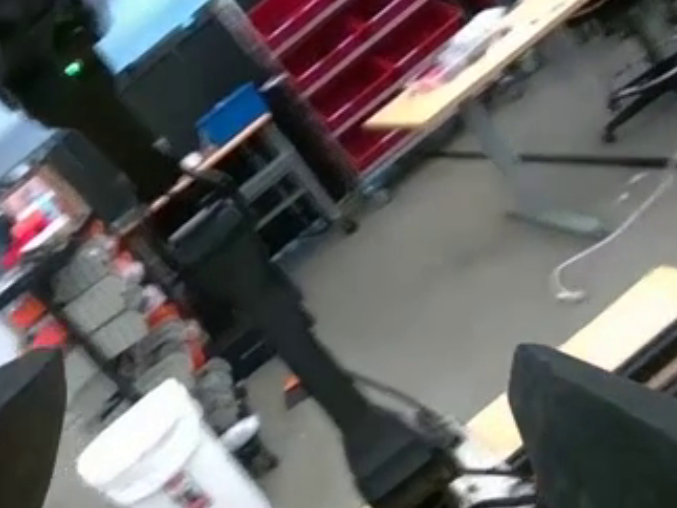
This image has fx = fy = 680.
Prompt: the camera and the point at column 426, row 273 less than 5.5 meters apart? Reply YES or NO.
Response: YES

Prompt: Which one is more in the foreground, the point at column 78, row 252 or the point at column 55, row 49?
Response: the point at column 55, row 49

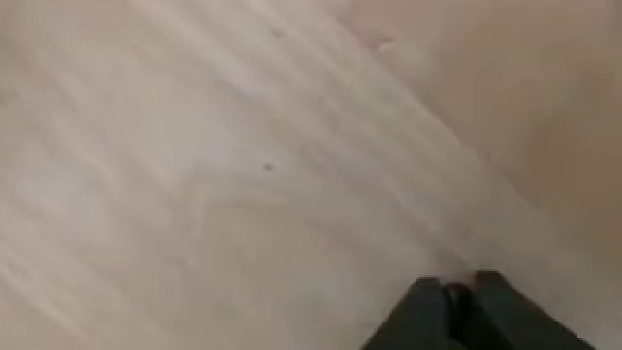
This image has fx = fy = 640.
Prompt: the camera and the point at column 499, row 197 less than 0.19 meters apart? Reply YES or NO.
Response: YES

